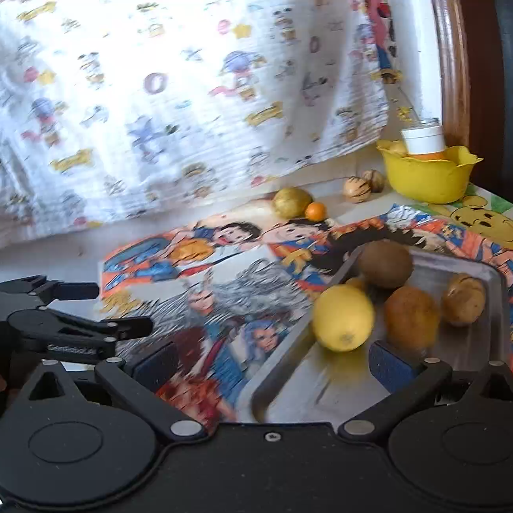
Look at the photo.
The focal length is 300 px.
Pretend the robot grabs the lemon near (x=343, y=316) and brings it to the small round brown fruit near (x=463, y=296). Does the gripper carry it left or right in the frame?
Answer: right
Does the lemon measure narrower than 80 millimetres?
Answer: yep
